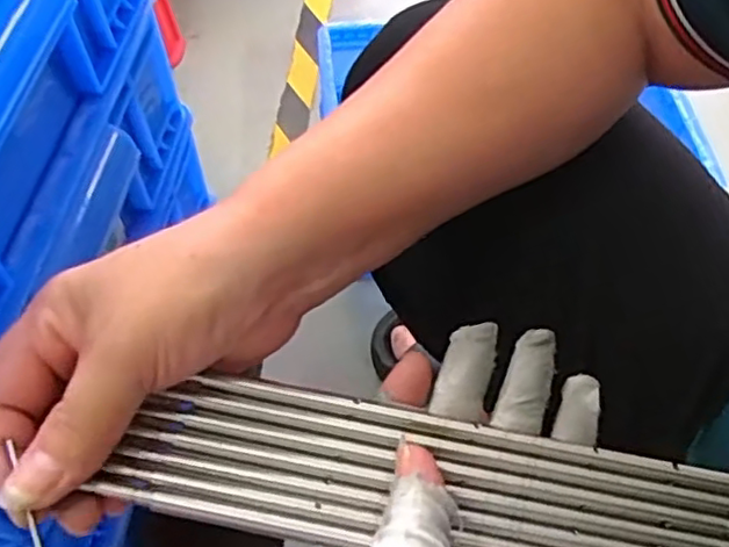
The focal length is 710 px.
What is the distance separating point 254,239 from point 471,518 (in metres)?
0.13

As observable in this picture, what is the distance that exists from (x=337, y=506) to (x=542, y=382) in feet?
0.30

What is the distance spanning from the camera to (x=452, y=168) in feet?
0.94

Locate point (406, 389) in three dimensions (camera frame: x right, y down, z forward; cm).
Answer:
(1.7, 4.6, 28.5)

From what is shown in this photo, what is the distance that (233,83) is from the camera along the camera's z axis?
93.4 cm

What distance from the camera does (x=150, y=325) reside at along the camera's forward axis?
0.24 m

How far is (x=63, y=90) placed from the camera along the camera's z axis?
35.9 centimetres

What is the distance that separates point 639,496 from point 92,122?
12.20 inches

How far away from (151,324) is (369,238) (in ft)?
0.29

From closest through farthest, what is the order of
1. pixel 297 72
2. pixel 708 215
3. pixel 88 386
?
pixel 88 386, pixel 708 215, pixel 297 72

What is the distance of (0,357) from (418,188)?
163 mm

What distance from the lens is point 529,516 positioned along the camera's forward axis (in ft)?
0.89

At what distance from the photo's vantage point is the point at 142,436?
0.887 ft

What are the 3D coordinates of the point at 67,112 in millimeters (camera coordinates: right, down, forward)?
(-147, -81, 358)

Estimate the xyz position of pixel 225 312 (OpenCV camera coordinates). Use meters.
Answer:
(-0.048, 0.013, 0.253)

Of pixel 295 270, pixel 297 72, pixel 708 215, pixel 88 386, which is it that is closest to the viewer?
pixel 88 386

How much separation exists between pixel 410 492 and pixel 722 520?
0.418 feet

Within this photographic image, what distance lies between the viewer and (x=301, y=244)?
0.27 m

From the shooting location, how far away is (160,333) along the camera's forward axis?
244 millimetres

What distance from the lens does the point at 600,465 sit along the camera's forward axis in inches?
10.94

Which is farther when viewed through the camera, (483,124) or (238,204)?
(483,124)

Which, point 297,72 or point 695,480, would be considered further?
point 297,72

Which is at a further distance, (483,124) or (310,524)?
(483,124)
